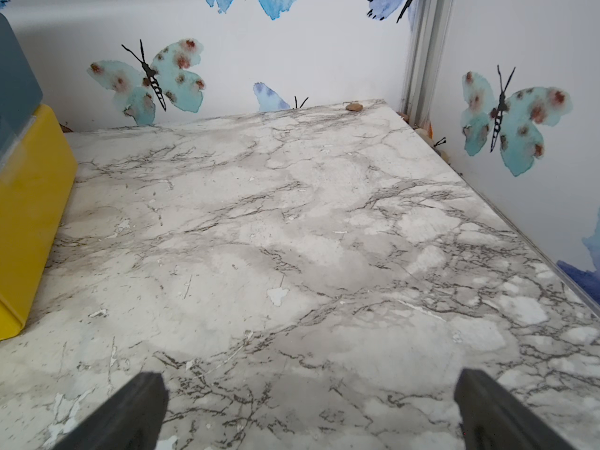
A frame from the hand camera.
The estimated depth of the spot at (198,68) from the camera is 431 millimetres.
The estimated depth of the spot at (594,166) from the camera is 264 millimetres.
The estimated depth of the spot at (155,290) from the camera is 241 millimetres.
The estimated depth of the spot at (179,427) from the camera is 176 millimetres.
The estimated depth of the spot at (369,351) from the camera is 205 millimetres.
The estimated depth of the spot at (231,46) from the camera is 421 millimetres.
